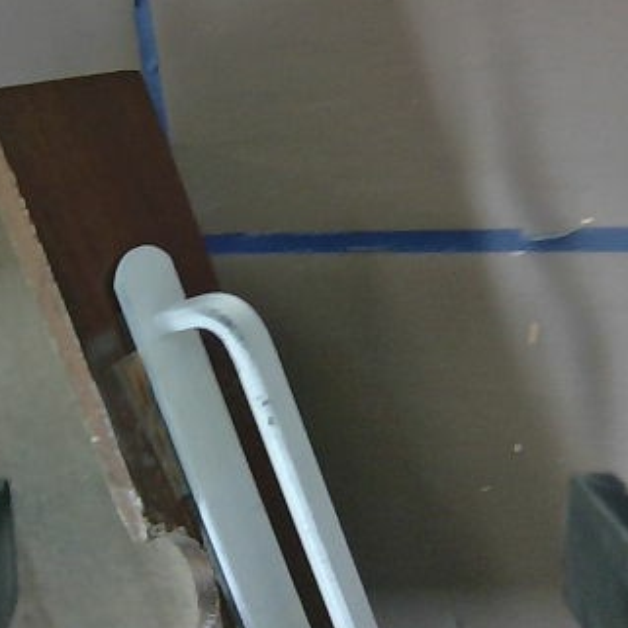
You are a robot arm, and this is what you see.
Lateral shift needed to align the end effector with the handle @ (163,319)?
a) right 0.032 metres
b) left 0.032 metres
b) left 0.032 metres
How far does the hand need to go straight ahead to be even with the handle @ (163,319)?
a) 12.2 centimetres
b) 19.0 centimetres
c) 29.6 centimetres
a) 12.2 centimetres
